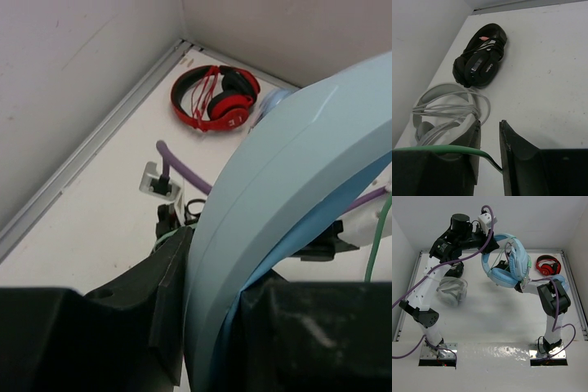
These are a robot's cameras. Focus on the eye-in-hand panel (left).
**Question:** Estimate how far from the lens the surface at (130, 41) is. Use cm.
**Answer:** It's roughly 71.9 cm from the lens.

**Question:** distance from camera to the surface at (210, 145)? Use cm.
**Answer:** Its depth is about 69.0 cm.

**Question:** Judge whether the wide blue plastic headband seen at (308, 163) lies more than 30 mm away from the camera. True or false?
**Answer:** True

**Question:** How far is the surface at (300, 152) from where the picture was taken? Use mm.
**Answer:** I'd estimate 69 mm.

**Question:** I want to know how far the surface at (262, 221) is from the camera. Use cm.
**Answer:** It's 6.9 cm away.

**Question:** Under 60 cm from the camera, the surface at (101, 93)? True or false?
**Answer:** False

